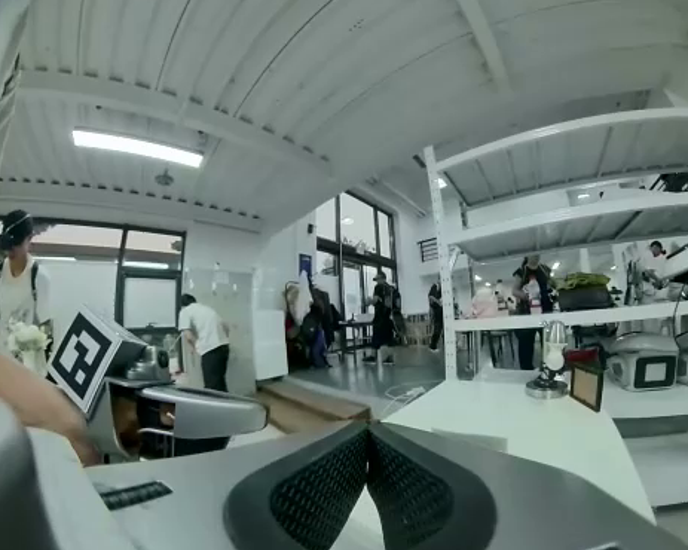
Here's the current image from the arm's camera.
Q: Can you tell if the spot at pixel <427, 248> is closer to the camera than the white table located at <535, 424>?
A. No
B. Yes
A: A
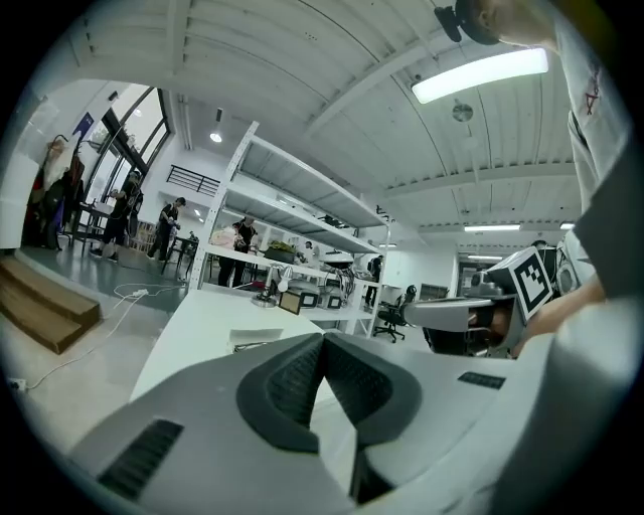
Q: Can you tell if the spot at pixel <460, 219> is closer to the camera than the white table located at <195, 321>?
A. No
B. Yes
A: A
